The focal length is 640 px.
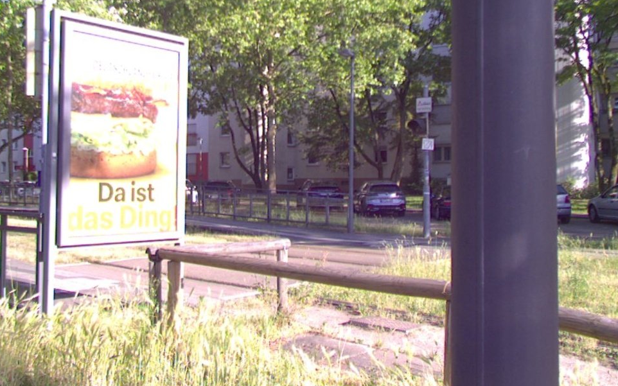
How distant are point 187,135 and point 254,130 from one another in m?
44.9

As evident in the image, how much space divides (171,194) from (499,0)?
4.60 meters

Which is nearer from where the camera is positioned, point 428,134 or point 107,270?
point 107,270

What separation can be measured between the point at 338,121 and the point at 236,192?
83.0ft

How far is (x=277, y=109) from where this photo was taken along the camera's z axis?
3685 cm

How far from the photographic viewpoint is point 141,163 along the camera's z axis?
19.0 feet

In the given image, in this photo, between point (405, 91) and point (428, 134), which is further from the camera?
point (428, 134)

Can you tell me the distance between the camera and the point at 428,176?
47.4 metres

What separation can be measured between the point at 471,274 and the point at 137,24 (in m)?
5.36

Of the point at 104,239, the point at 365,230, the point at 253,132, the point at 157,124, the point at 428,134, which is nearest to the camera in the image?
the point at 104,239

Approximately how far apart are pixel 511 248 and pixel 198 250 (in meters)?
8.54

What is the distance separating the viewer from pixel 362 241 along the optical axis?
14.9 metres

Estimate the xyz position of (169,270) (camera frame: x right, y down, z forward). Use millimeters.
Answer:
(-2137, 1141, 9735)

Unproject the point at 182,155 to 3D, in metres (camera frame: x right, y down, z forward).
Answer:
(-1.23, -0.36, 6.11)

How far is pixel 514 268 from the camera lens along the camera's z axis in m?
10.0

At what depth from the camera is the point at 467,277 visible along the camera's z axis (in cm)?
885

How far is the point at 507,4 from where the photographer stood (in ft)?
6.44

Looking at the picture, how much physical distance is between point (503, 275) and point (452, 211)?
1543 cm

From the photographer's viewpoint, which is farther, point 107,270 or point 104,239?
point 107,270

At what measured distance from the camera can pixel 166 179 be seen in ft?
19.8

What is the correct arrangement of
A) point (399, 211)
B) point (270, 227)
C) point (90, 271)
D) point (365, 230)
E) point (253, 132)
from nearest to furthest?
point (90, 271) → point (365, 230) → point (270, 227) → point (399, 211) → point (253, 132)

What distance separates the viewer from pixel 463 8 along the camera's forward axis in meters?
2.08

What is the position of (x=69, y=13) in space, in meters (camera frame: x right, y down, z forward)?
(-2.01, -1.46, 5.21)
